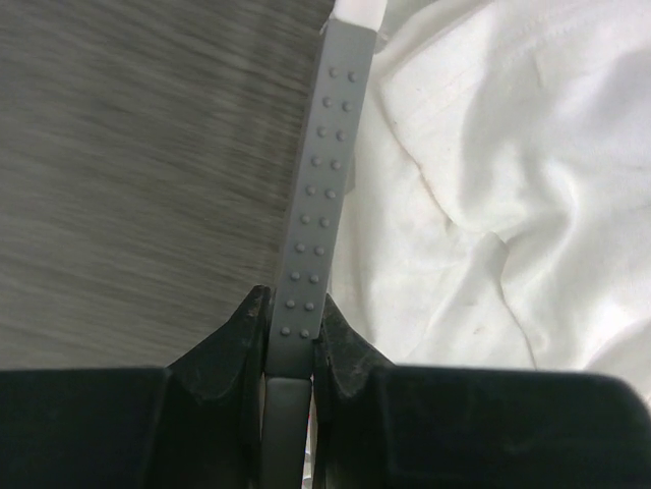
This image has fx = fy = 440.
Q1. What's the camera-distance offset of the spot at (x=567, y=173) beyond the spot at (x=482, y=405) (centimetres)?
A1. It's 15.7 cm deeper.

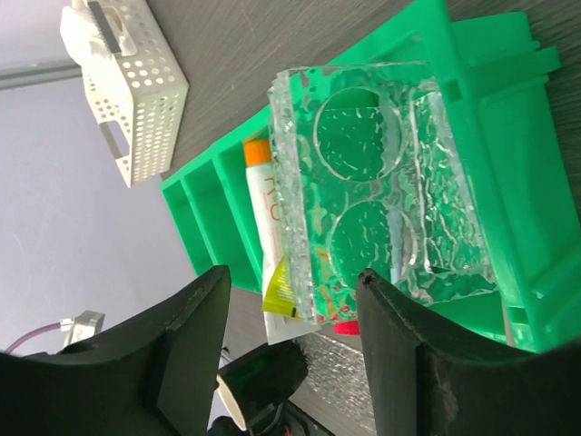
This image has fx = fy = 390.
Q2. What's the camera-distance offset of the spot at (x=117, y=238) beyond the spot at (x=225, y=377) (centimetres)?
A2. It's 38.1 cm deeper.

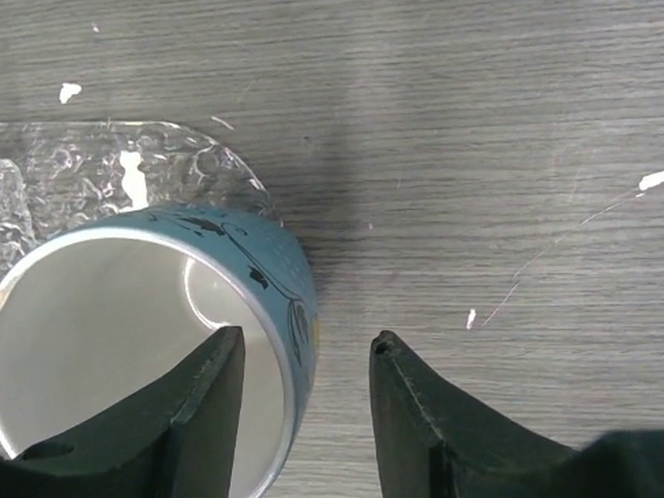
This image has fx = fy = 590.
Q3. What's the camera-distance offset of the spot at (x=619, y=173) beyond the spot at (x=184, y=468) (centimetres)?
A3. It's 13.7 cm deeper.

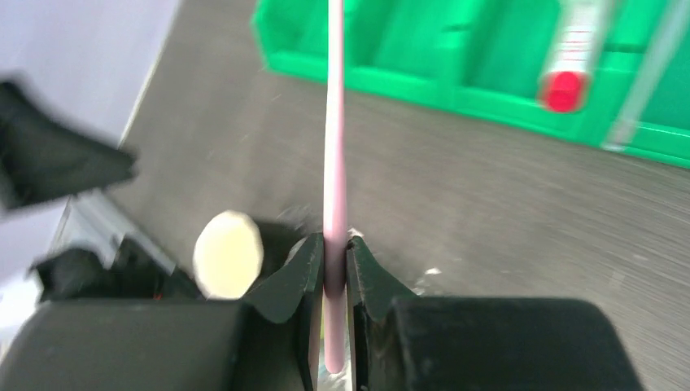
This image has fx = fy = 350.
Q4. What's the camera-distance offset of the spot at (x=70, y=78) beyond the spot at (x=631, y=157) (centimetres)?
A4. It's 30.2 cm deeper.

